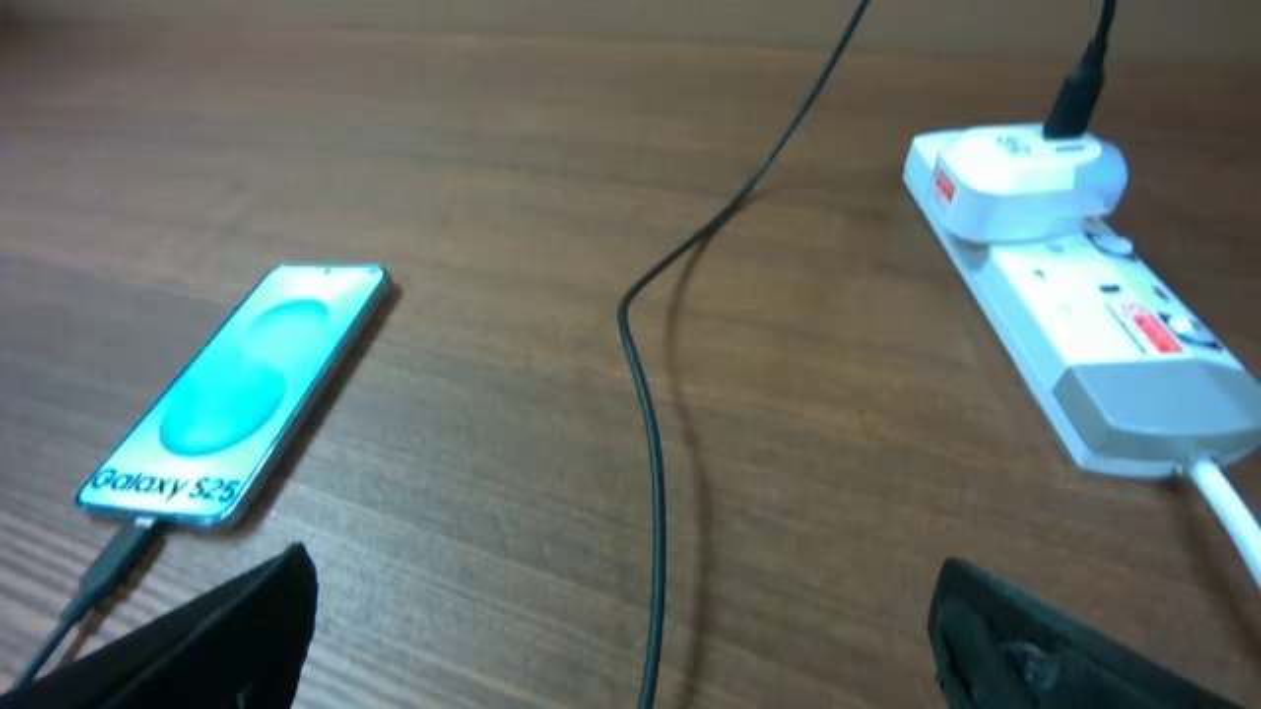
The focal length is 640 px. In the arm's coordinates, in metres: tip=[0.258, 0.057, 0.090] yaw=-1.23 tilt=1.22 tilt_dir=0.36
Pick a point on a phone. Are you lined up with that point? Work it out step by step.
Phone: at (190, 463)
Going straight down, the gripper lands: below the image
Error right in the image ~ -0.169 m
Error up in the image ~ 0.097 m
Image right, in the arm's axes = (cos(yaw), sin(yaw)) = (cos(-1.23), sin(-1.23)) = (0.334, -0.942)
Image up, in the arm's axes = (-sin(yaw), cos(yaw)) = (0.942, 0.334)
Move = error right * image right + error up * image up = -0.169 * (0.334, -0.942) + 0.097 * (0.942, 0.334) = (0.035, 0.192) m
Goal = tip + move = (0.258, 0.057) + (0.035, 0.192) = (0.293, 0.249) m
Length of the move = sqrt(0.035**2 + 0.192**2) = 0.195 m
Lined up (within 0.02 m)? 0.195 >= 0.02, so no
